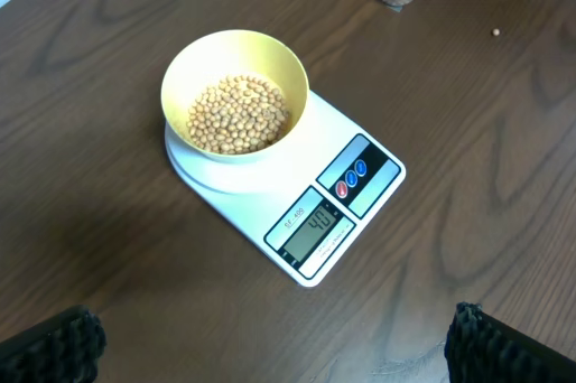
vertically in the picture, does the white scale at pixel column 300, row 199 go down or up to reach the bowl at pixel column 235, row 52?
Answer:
up
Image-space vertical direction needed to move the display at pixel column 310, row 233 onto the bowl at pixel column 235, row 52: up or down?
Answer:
up
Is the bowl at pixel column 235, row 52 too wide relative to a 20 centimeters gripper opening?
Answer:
No.
